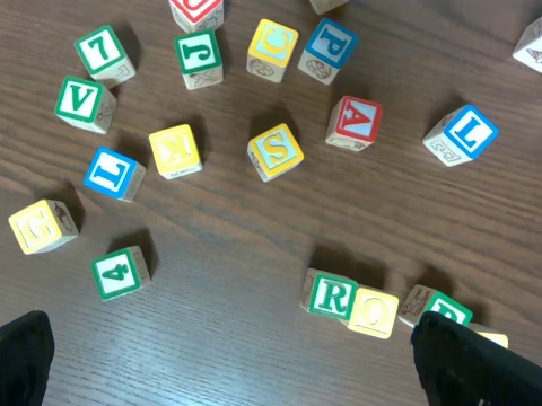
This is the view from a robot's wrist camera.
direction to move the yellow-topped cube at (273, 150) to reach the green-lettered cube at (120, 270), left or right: left
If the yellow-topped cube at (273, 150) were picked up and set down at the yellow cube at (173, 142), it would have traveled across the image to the left.
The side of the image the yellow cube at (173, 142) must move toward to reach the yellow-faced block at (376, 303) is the right.
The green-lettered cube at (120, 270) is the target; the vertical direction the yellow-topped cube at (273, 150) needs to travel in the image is down.
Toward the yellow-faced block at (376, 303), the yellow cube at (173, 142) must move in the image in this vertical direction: down.
